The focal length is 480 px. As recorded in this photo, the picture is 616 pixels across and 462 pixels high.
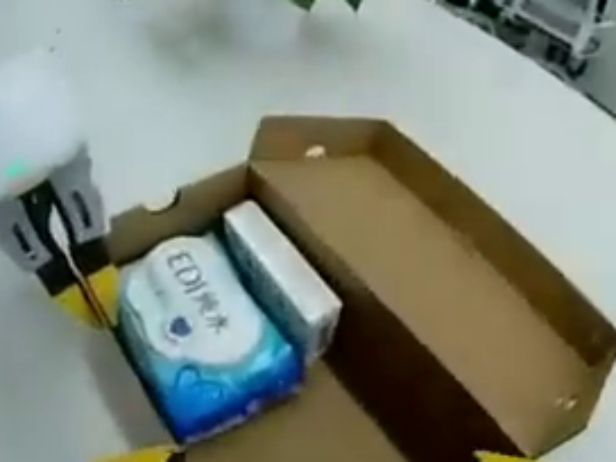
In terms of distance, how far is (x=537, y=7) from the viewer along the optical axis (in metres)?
2.397

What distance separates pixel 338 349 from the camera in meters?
0.348

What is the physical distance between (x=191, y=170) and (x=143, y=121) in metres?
0.120

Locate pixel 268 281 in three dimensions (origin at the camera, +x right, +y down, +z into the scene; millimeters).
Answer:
(-29, 38, 352)

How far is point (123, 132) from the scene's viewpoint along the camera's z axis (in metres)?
0.537

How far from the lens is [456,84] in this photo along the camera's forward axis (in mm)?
736

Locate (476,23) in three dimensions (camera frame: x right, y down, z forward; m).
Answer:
(1.110, -1.378, 2.820)

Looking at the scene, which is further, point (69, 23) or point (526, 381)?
point (69, 23)

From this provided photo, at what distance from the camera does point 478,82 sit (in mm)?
762

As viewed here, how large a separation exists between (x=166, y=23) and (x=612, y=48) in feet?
9.111

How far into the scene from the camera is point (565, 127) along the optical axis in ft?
2.313

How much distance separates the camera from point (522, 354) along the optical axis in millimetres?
314

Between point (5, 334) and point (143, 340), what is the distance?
15.1cm

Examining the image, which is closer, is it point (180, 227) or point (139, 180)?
point (180, 227)

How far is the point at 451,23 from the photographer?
3.161 feet

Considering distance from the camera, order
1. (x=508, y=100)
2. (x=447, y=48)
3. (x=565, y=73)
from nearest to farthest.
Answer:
(x=508, y=100)
(x=447, y=48)
(x=565, y=73)

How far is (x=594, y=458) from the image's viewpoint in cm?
32.0

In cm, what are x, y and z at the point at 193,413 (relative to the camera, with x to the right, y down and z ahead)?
(-7.1, 11.3, 27.6)

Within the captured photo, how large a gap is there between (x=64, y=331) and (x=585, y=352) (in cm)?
42.7

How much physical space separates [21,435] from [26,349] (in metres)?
0.075

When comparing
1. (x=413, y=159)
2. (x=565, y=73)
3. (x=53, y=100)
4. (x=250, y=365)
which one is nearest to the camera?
(x=53, y=100)

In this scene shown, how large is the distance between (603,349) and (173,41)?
0.733m

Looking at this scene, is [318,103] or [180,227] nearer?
[180,227]
